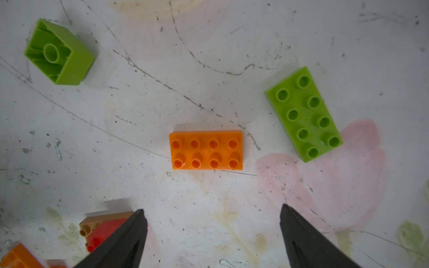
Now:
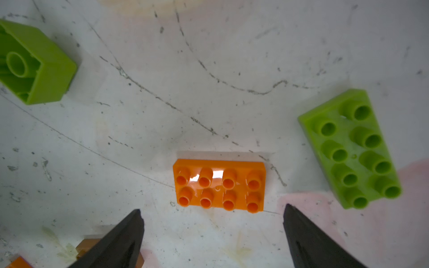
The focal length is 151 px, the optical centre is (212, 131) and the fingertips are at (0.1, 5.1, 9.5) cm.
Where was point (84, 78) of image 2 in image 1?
[99, 67]
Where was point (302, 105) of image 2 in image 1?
[266, 82]
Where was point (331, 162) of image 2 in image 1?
[289, 122]
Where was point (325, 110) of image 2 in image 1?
[281, 83]
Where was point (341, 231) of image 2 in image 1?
[308, 187]
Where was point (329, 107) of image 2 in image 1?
[283, 81]
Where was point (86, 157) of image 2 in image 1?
[95, 135]
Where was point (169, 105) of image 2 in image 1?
[167, 86]
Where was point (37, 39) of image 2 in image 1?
[68, 35]
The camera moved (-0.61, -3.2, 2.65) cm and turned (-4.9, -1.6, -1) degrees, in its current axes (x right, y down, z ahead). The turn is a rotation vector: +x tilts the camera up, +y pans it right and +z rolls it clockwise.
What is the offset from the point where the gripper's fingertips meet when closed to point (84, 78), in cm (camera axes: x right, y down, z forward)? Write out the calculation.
Same point in image 1: (99, 67)
Lens distortion: small
With the camera's turn undone = (99, 67) rotated by (4.9, 1.6, 1) degrees = (102, 51)
Disparity in y = 51 - 78 = -27 px
Pixels from centre = 51 - 131 = -80 px
Depth = (focal length * move down - pixels from centre * move ahead) / disparity = (151 * (-3.2) - (-80) * 2.65) / (-27) = (-483.2 - (-212)) / (-27) = -271.2 / (-27) = 10.0 cm
Right of the camera ~ -8.6 cm
Down from the camera ~ -3.3 cm
From the fingertips = (right, down, depth) - fingertips = (-8.6, -3.3, 10.0) - (0.1, 5.1, 9.5) = (-8.7, -8.4, 0.5) cm
Between the fingers? no
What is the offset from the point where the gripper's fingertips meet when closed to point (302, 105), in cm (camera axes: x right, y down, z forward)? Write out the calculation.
Same point in image 1: (266, 82)
Lens distortion: small
With the camera's turn undone = (266, 82) rotated by (4.9, 1.6, 1) degrees = (274, 68)
Disparity in y = 68 - 105 = -37 px
Pixels from centre = 68 - 131 = -63 px
Depth = (focal length * move down - pixels from centre * move ahead) / disparity = (151 * (-3.2) - (-63) * 2.65) / (-37) = (-483.2 - (-166.95)) / (-37) = -316.25 / (-37) = 8.5 cm
Right of the camera = (x - centre x) * depth / focal length = (302 - 212) * 8.5 / 151 = 5.1 cm
Down from the camera = (y - centre y) * depth / focal length = (105 - 131) * 8.5 / 151 = -1.5 cm
From the fingertips = (right, down, depth) - fingertips = (5.1, -1.5, 8.5) - (0.1, 5.1, 9.5) = (5.0, -6.6, -1.0) cm
Between the fingers? no
